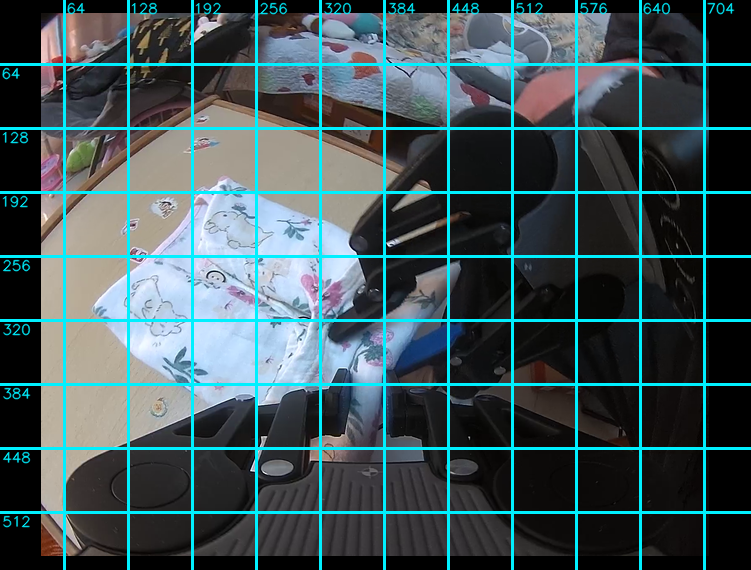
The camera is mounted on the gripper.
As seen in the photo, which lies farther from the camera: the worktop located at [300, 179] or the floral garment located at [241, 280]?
worktop

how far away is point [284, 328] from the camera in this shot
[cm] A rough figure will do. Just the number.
18

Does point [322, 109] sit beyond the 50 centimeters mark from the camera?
Yes

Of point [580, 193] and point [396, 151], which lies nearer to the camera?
point [580, 193]

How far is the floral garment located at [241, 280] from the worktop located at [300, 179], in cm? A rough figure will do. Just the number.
14

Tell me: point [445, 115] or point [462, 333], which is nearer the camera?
point [462, 333]

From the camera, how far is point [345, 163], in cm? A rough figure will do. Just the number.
31

